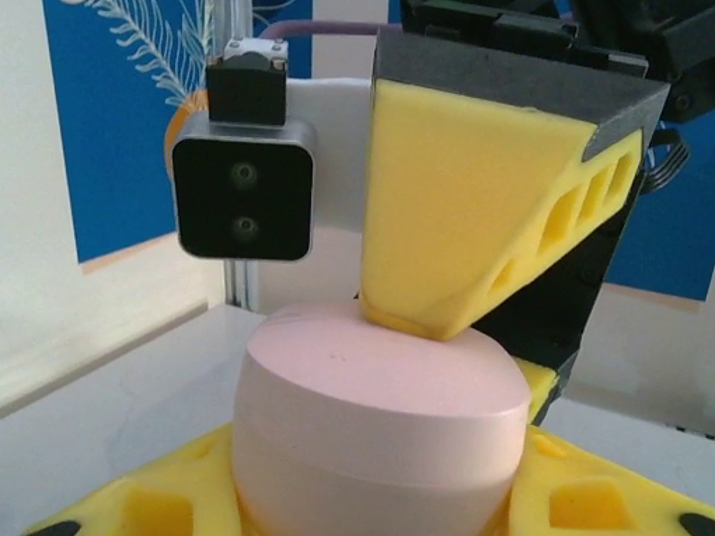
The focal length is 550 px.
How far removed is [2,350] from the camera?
58.8 cm

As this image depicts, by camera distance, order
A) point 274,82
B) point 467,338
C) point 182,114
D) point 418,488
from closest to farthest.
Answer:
point 418,488
point 467,338
point 274,82
point 182,114

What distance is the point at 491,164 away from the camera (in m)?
0.077

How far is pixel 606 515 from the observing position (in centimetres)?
6.8

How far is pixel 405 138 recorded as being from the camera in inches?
3.17

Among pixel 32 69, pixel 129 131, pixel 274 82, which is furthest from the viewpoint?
pixel 129 131

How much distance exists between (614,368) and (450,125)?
698 mm

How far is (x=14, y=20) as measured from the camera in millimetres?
532

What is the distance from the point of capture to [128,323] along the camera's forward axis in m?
0.737

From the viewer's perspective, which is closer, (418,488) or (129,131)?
(418,488)

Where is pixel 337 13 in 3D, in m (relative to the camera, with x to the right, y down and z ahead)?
(-0.027, -0.337, 0.718)

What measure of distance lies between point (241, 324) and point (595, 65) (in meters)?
0.718

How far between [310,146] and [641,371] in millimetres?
648

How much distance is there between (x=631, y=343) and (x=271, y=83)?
2.105 ft

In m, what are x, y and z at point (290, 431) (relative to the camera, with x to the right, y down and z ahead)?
(-0.008, 0.018, 0.063)

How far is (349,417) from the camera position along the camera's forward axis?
0.201ft

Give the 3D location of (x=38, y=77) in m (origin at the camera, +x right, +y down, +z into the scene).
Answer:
(-0.328, -0.196, 0.564)

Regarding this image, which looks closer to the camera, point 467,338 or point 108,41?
point 467,338

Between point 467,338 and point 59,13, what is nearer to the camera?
point 467,338

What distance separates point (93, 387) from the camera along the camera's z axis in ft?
2.081

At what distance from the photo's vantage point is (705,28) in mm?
170
